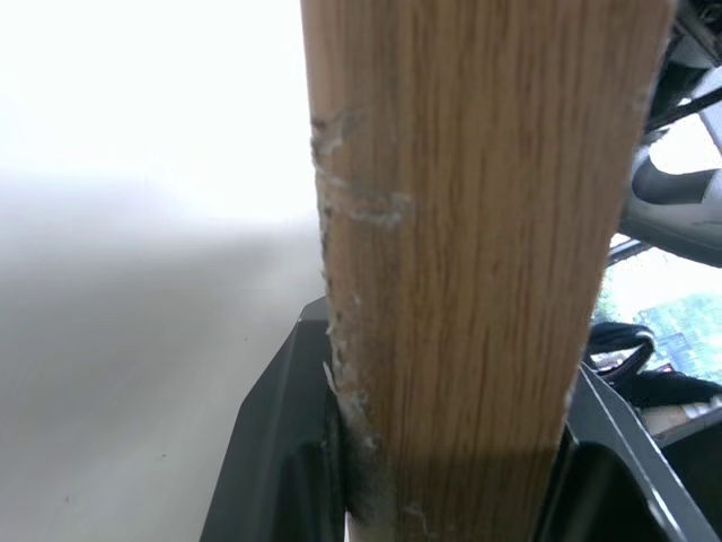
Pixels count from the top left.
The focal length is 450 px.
[request] need distance the point at 485,401 to the point at 350,490
Options: 63 mm | 40 mm | 26 mm
[reply] 26 mm
[request] Could you tell me how far apart the point at 511,474 and the point at 379,478 really are? Measure in millimeters. No need to be exact.
[reply] 18 mm
[request] Tell me how far into the scene the point at 485,401 sits, measured from the camera.
Options: 56 mm | 110 mm
[reply] 56 mm
[request] Depth to the point at 379,478, please.
Options: 62 mm | 31 mm
[reply] 62 mm
